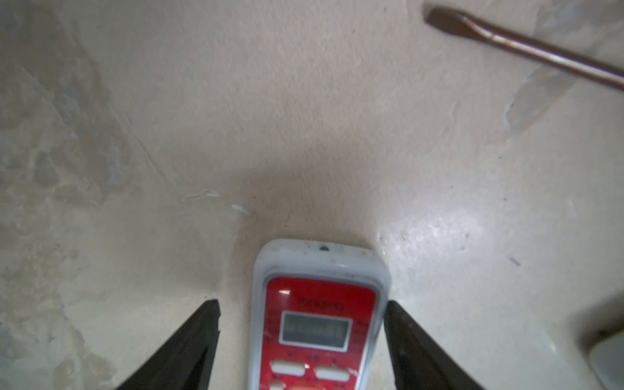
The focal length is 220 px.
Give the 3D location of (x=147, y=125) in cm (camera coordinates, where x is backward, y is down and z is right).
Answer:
(-8.8, -2.4, -6.2)

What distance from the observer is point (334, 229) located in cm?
9.5

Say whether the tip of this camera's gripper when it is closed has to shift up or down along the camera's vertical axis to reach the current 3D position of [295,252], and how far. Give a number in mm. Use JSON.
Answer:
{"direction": "up", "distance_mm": 27}

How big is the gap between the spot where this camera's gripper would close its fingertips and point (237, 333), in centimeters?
4.1

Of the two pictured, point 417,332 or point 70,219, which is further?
point 70,219

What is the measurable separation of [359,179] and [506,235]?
0.07 m

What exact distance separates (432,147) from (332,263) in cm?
5.7

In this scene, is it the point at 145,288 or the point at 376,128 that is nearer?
the point at 376,128

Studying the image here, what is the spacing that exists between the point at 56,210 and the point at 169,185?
5.9 cm

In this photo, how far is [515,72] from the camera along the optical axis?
0.07 m

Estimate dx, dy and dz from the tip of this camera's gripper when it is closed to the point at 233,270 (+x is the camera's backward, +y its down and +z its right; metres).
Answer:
(-0.009, -0.015, -0.030)

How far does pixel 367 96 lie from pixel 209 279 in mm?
103

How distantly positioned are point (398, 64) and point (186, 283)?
12.7cm

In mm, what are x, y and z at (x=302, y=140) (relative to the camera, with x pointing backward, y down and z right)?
(-86, -18, 1)

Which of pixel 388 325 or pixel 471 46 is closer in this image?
pixel 471 46

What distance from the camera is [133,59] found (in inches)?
3.25

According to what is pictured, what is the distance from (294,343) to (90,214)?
0.11 meters

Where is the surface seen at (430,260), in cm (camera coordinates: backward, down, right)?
(-9.5, 3.0, 5.7)

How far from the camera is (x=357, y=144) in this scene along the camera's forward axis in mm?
85

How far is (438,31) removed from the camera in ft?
0.24

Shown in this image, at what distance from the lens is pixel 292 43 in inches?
3.06

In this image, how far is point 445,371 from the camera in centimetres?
6.2

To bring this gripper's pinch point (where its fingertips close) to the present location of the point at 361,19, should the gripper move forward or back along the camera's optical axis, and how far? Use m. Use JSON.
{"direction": "back", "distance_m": 0.020}

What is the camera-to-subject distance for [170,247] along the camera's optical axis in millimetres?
102

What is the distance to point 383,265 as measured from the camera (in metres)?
0.09
